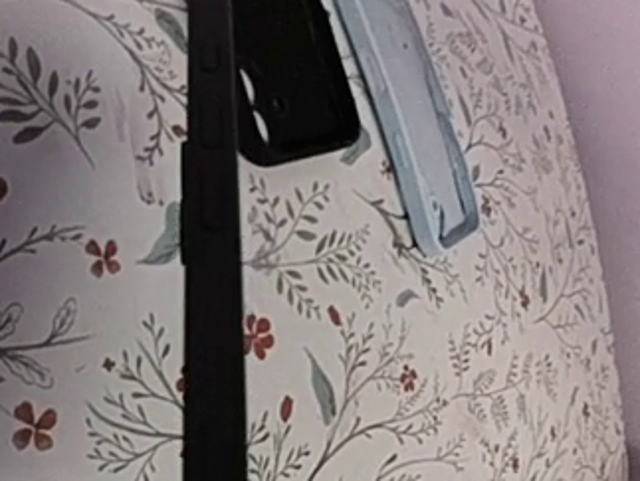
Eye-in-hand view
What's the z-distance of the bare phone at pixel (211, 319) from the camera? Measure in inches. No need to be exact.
~3 in.
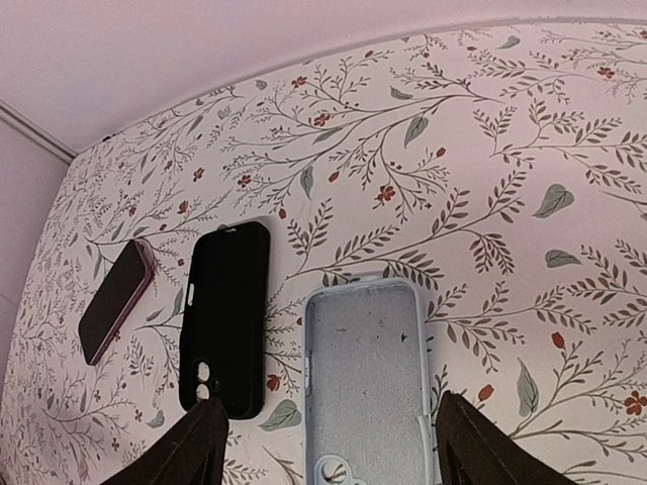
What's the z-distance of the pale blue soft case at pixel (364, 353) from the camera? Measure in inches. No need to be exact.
~8 in.
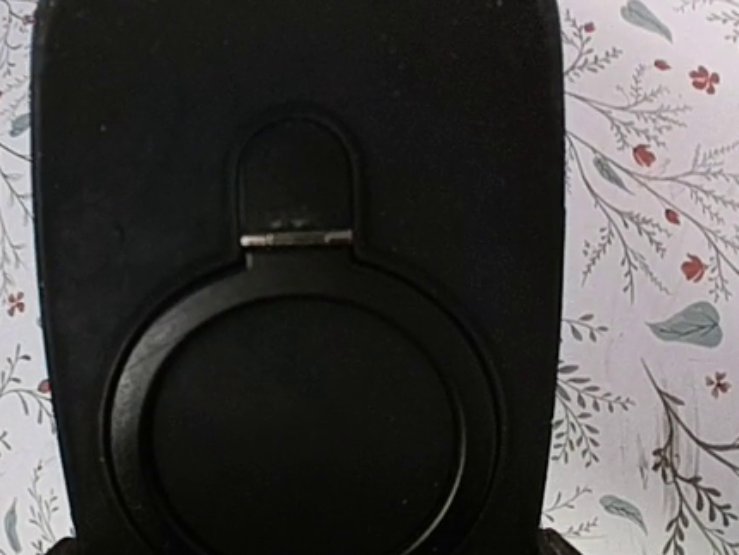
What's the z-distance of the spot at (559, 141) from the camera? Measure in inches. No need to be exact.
~3 in.
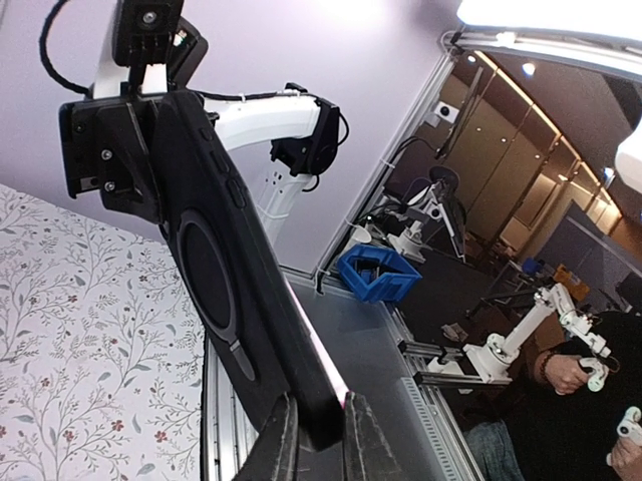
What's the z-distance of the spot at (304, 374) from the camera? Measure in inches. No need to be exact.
~4 in.
